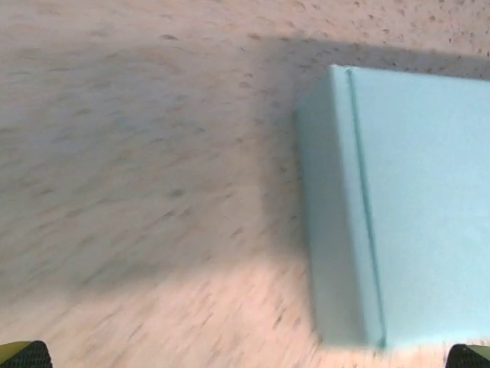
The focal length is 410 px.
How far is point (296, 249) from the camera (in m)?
0.176
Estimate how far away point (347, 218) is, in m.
0.142
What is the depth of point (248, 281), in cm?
16.8
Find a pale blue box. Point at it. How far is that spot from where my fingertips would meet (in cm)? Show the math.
Where the fingertips would meet: at (248, 365), depth ≈ 9.3 cm
Pale blue box: at (442, 179), depth ≈ 15.2 cm
Forward = object depth − fingertip depth = 15.2 − 9.3 = 5.9 cm
Right of the fingertips ≈ 7.4 cm
Down from the fingertips ≈ -4.8 cm
Distance = √(forward² + right² + down²) = √(5.9² + 7.4² + (-4.8)²) = 10.6 cm
